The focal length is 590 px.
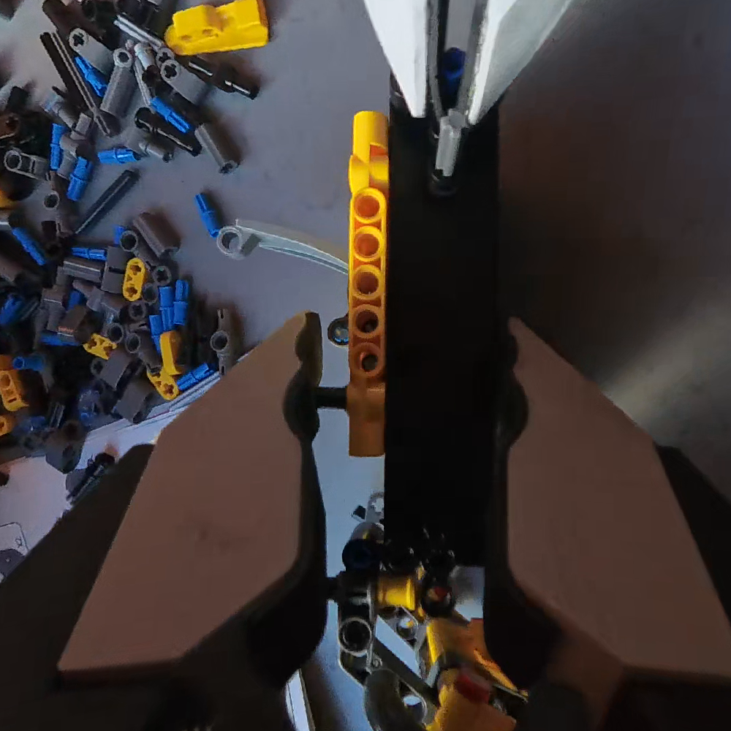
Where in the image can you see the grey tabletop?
(694,131)

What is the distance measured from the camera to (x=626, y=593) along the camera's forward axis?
0.068 meters

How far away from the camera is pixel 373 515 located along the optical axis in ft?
0.636

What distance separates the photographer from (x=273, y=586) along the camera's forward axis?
0.233 feet

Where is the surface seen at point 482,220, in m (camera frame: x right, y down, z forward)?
(0.026, -0.032, 0.128)

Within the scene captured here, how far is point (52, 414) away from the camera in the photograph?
0.750 ft

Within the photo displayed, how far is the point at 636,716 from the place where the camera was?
5.8 centimetres

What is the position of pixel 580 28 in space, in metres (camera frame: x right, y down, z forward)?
(0.065, -0.100, 0.174)

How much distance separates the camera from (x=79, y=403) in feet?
0.748

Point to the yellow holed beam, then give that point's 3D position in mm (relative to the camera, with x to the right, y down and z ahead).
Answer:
[365, 283], at (1, -18, 129)

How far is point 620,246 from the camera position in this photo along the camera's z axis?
0.567 ft

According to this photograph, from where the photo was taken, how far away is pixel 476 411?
0.124m

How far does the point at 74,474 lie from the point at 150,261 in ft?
0.286
